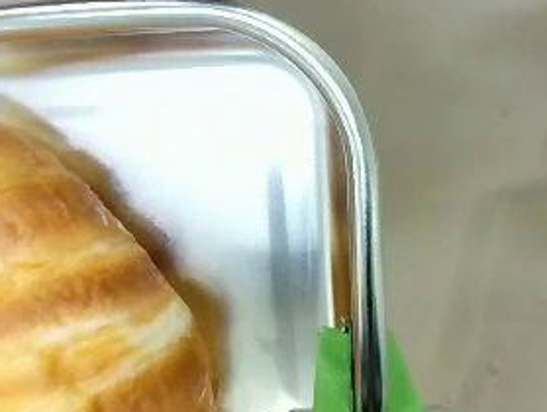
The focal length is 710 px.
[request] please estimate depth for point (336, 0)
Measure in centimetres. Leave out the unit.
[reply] 29.1
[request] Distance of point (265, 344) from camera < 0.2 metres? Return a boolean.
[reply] false
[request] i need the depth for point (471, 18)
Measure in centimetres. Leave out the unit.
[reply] 28.7
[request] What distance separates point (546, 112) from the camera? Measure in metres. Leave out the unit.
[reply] 0.293
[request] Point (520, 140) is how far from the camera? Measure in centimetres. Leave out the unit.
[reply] 29.7
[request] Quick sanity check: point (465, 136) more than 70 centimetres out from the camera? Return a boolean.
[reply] false
